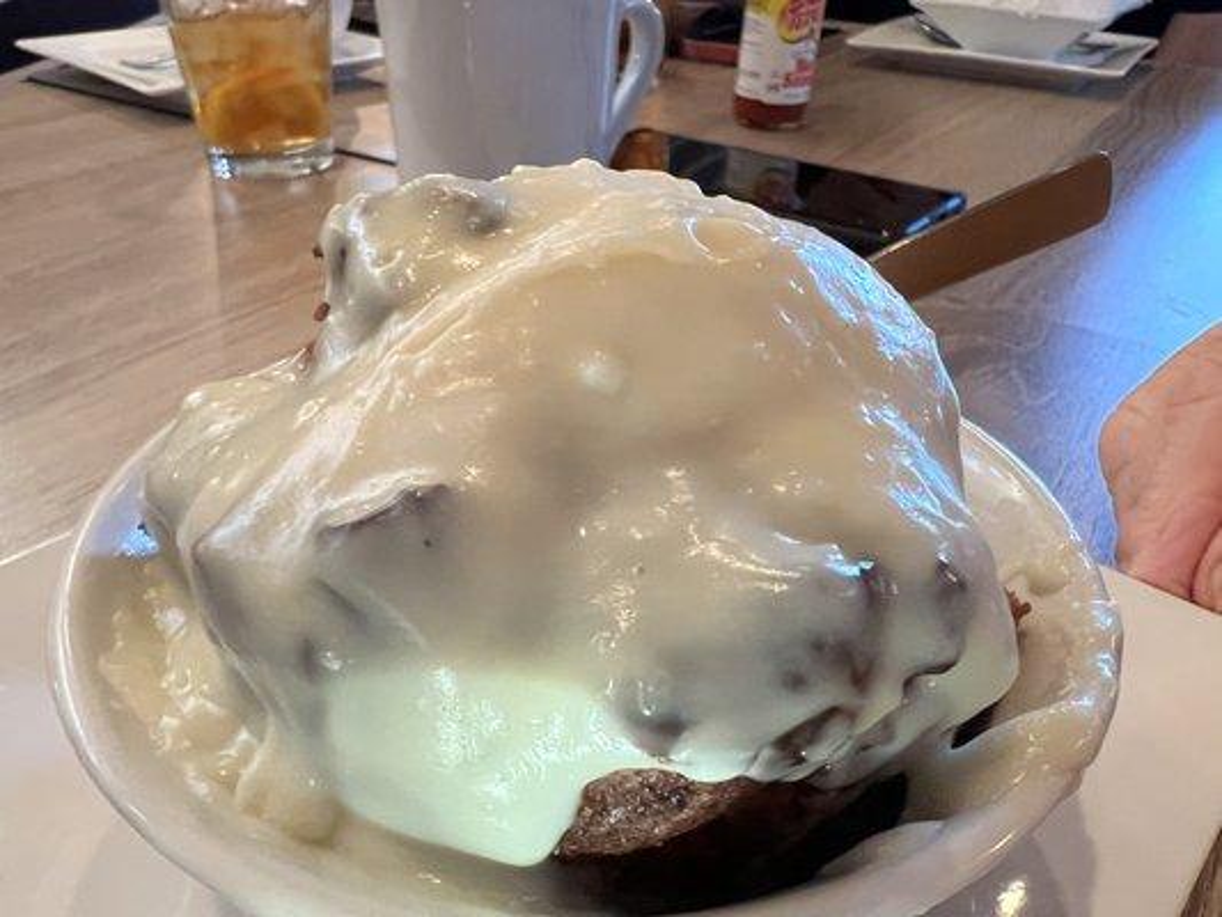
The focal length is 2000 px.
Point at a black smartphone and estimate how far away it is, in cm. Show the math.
Pixel: (796, 191)
Edge pixels: (622, 145), (961, 209)
Size in pixels = sqrt((961 - 622)**2 + (209 - 145)**2) = 345 px
Actual size ~ 14.5 cm
Distance from the camera = focal length * actual size / size in pixels = 2000 * 14.5 / 345 = 84.1 cm
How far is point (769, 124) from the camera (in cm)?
96.9
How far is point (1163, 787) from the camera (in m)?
0.516
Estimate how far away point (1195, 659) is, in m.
0.549
